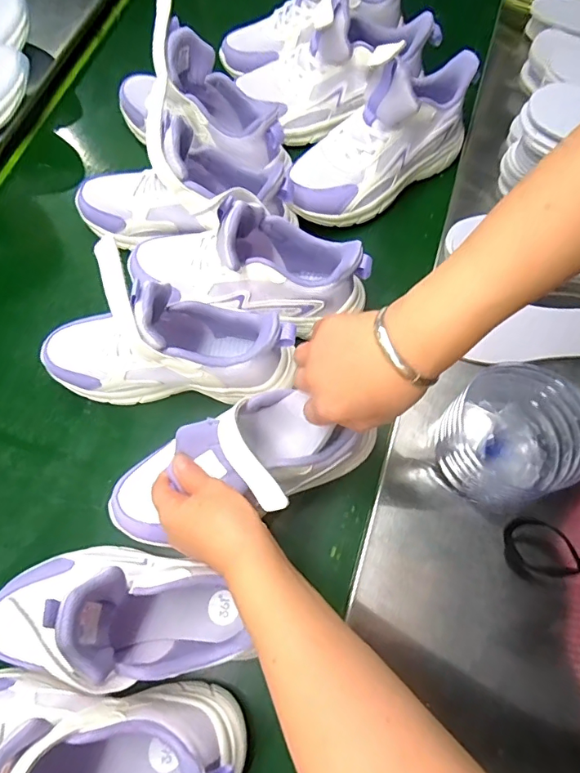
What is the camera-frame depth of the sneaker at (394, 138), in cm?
53.6
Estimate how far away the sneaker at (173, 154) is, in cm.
49.7
